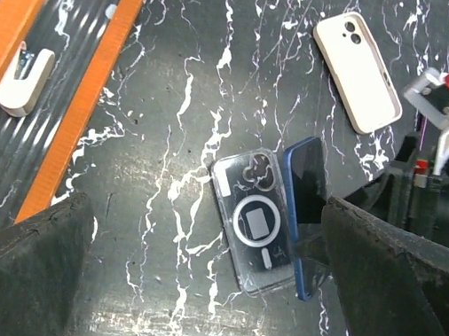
In relation to the white clip, is the phone right or left in the image? -> Right.
To bring the beige case at x=357, y=72 to the white clip, is the motion to the right or to the left in the image? -> Left.
Regarding the picture, is the phone down or up from the beige case at x=357, y=72? -> Down.
In camera depth, does carrying the beige case at x=357, y=72 to the white clip take it farther from the lens or closer to the lens? -> Closer.
